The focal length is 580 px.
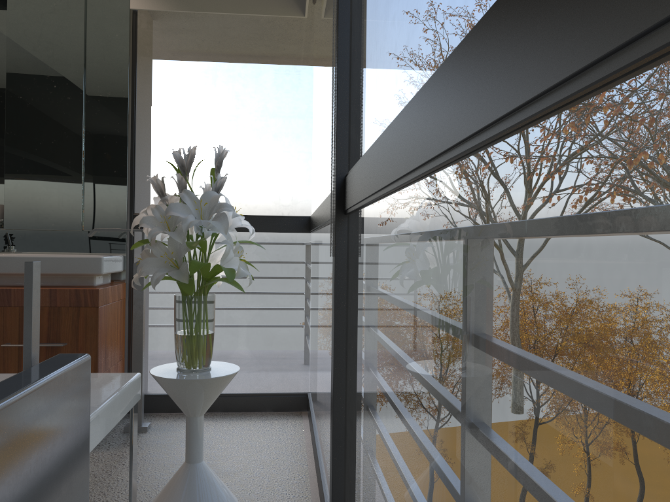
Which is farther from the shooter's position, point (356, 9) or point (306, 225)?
point (306, 225)

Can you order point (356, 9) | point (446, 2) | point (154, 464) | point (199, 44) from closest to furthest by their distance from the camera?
point (446, 2)
point (154, 464)
point (356, 9)
point (199, 44)

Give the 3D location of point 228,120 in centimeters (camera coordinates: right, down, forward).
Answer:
(-100, -117, 546)

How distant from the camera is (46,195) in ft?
10.0

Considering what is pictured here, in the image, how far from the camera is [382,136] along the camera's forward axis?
0.84m

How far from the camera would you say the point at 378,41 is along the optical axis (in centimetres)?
174

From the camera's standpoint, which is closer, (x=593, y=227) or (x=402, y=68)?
(x=402, y=68)

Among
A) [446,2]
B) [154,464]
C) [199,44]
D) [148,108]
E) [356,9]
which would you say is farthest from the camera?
[199,44]

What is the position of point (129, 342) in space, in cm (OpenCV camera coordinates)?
(-111, 52, 313)

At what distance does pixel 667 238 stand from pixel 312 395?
315cm

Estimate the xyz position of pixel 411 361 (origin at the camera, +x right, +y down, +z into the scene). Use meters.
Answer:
(0.35, 0.53, 2.63)

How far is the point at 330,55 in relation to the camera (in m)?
4.02

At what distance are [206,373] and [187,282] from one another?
334mm

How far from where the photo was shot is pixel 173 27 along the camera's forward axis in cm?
814

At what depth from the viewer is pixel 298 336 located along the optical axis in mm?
5571

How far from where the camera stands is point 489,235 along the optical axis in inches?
115

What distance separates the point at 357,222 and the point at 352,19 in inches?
39.3

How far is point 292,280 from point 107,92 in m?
2.85

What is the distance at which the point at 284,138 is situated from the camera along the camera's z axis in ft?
19.0

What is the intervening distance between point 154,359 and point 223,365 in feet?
20.7

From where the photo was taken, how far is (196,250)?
87.0 inches

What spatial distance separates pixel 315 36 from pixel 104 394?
158 inches

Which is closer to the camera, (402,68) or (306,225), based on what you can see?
(402,68)
